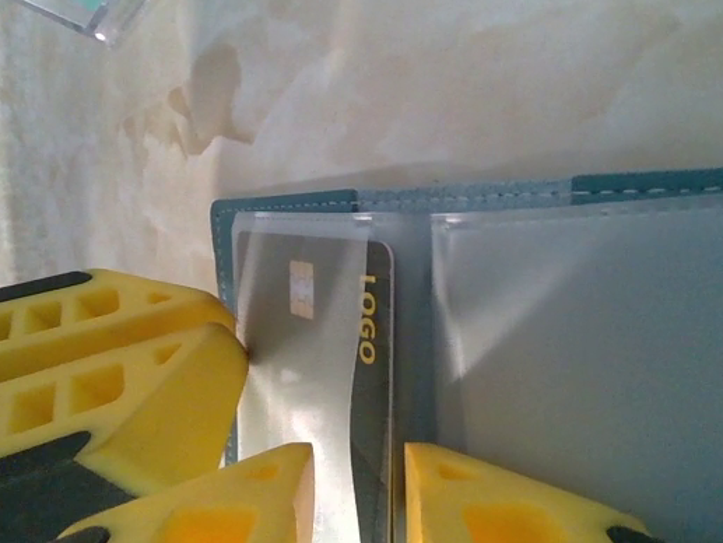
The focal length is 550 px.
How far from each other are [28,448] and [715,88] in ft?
0.388

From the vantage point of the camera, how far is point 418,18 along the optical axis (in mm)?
94

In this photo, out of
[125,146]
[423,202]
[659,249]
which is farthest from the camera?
[125,146]

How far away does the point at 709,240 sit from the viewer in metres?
0.063

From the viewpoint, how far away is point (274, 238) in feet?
0.380

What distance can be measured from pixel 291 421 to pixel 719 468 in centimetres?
7.8

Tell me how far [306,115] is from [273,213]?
22 mm

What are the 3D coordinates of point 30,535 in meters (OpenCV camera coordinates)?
(-0.059, 0.047, 0.097)

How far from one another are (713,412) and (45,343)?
12.2 cm

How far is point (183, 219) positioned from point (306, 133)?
6.4 cm

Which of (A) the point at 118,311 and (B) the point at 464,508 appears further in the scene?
(A) the point at 118,311

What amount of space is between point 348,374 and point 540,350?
36 mm

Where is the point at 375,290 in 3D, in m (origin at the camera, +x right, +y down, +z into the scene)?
(0.002, 0.003, 0.094)

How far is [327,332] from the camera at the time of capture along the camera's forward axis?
4.13 inches

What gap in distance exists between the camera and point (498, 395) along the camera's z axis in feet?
0.280

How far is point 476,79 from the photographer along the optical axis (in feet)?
0.289

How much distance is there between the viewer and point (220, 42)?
0.139m

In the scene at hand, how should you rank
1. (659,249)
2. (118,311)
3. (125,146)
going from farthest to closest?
(125,146) → (118,311) → (659,249)

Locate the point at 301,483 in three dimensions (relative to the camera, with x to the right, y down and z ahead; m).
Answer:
(-0.008, 0.030, 0.077)

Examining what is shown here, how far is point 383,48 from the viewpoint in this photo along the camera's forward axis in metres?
0.101

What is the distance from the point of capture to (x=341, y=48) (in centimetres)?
10.9

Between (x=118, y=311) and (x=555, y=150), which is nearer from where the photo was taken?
(x=555, y=150)
